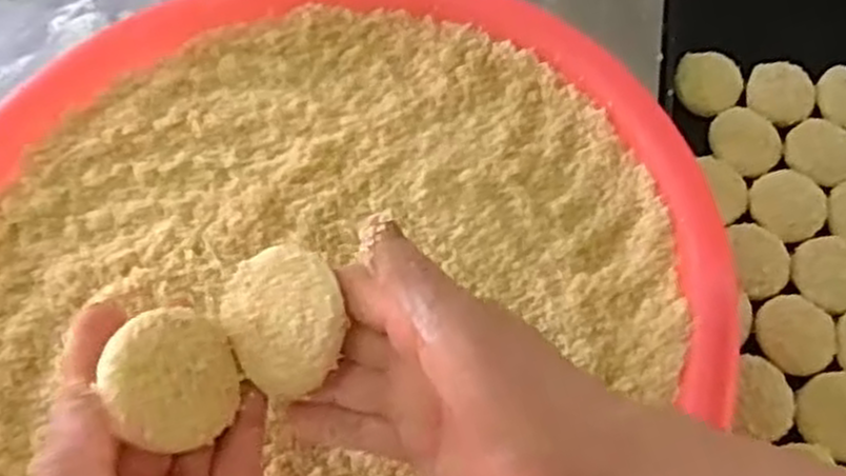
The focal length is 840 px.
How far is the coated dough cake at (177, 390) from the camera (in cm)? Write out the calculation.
Endpoints: (168, 307), (168, 455)
Actual size: about 6.1 cm
Size in the image = 455 - 307 = 148 px
Distance = focal length * actual size / size in the image = 840 * 6.1 / 148 = 34.6 cm
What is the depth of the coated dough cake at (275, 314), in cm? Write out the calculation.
Endpoints: (283, 244), (283, 403)
Actual size: about 6.9 cm
Size in the image = 403 - 244 = 159 px
Distance = focal length * actual size / size in the image = 840 * 6.9 / 159 = 36.5 cm
